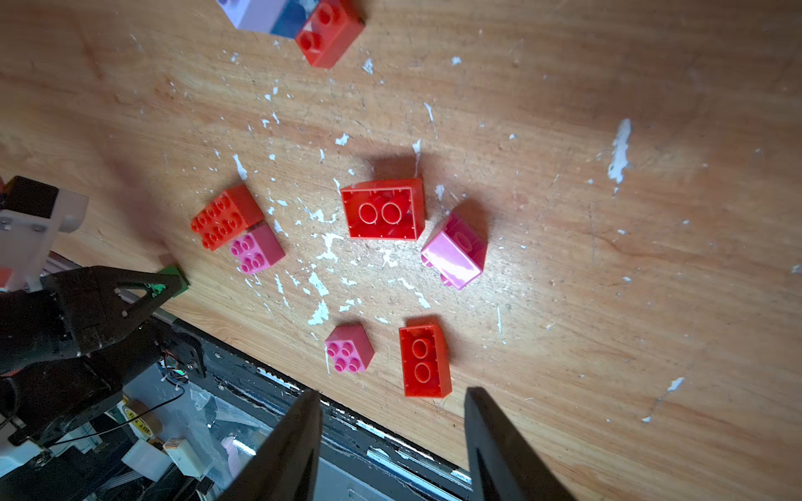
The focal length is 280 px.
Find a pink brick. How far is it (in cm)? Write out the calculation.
Location: (257, 251)
Edges: (239, 260), (276, 239)
Size in the image = sqrt((276 - 239)**2 + (260 - 239)**2) = 43 px
Actual size ~ 3.7 cm
Distance from the camera = focal length * actual size / size in the image = 280 * 3.7 / 43 = 24.1 cm
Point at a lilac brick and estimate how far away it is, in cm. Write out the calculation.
Location: (455, 251)
Edges: (435, 233), (477, 276)
Size in the image = sqrt((477 - 435)**2 + (276 - 233)**2) = 60 px
Actual size ~ 3.2 cm
Distance from the camera = focal length * actual size / size in the image = 280 * 3.2 / 60 = 14.9 cm
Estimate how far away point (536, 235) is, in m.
0.167
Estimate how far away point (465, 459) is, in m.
0.275
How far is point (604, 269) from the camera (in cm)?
16.1
